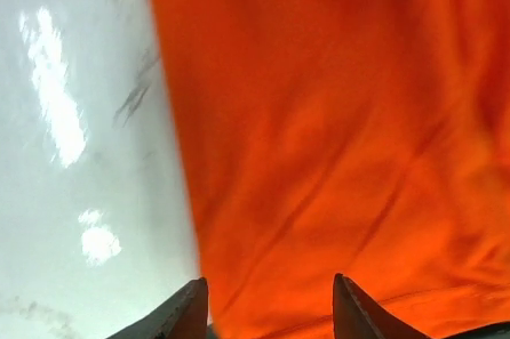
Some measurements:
How far to the left or right of where the gripper is pointing is the cloth at (374, 107)? Right by 4 centimeters
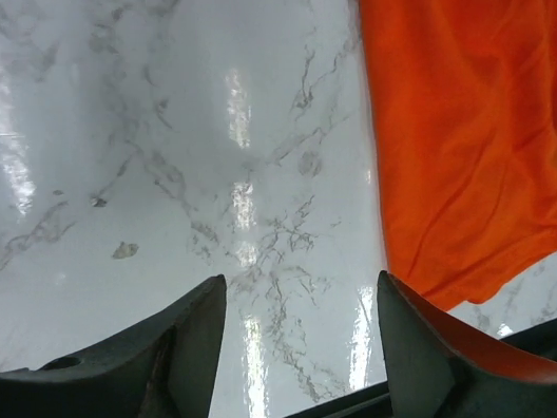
How far to the left or right of where the gripper is pointing is the cloth at (484, 68)? Right by 9 centimeters
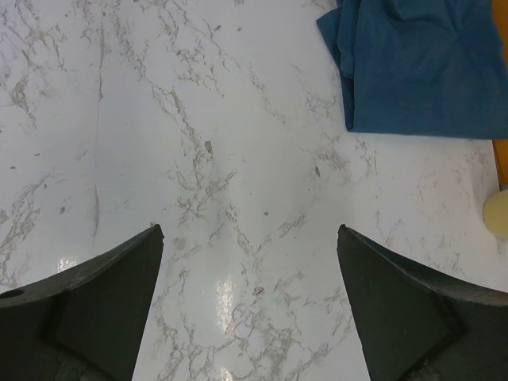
How far to the left or right of where the gripper is pointing is the cloth at (422, 67)? Right by 23 centimeters
